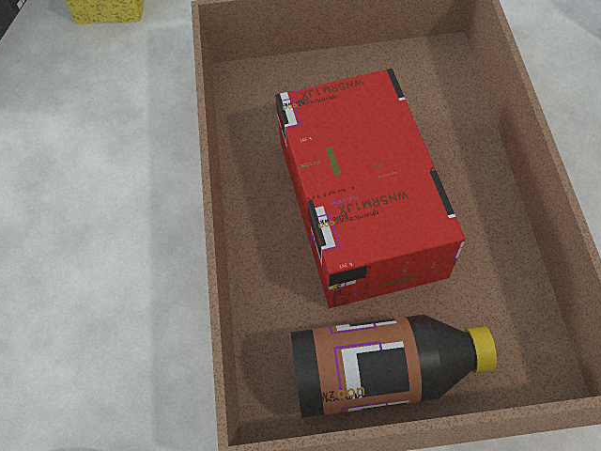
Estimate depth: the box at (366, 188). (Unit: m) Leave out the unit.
0.451

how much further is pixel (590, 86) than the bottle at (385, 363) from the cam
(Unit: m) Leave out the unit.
0.174

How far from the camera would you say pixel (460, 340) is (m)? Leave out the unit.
0.418

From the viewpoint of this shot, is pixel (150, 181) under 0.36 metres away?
no

